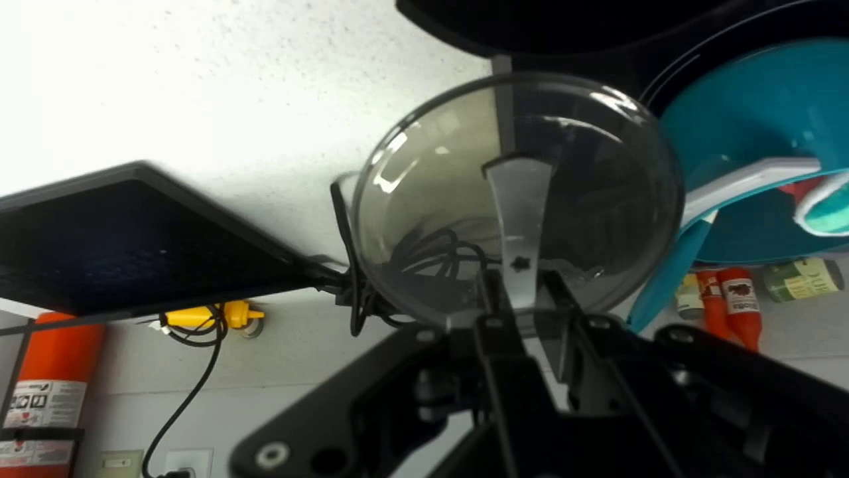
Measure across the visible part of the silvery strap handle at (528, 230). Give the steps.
Physical size ≈ 4.2 cm
Edge pixels: (516, 157), (537, 281)
Apparent size = √((537 - 516)² + (281 - 157)²) = 126 px
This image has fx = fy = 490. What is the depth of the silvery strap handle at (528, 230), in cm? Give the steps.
Distance = focal length · physical size / apparent size = 490 · 4.2 / 126 = 16.3 cm
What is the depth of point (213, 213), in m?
0.40
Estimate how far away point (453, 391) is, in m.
0.12
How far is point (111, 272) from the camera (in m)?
0.46
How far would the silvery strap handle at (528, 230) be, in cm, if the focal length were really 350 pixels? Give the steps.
Distance = focal length · physical size / apparent size = 350 · 4.2 / 126 = 11.7 cm
